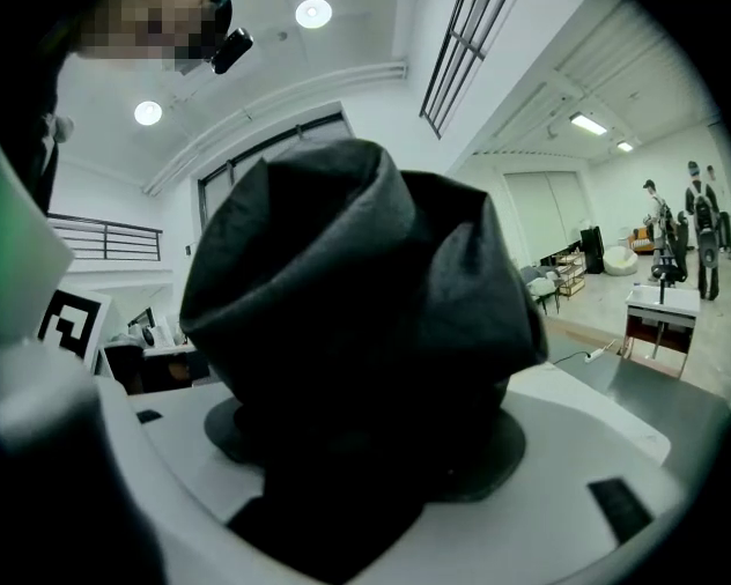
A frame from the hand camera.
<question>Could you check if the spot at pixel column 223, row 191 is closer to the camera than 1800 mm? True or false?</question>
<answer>false</answer>
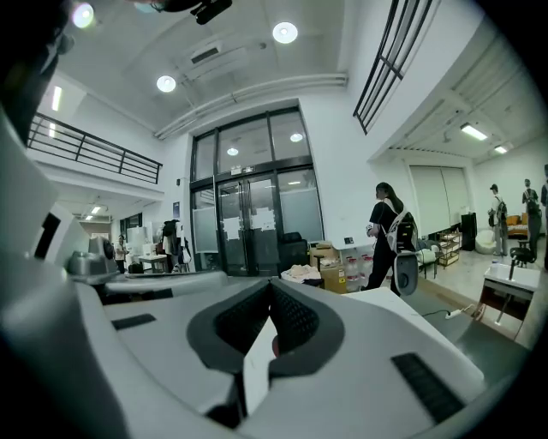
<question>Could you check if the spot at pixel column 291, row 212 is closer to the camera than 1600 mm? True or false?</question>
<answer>false</answer>
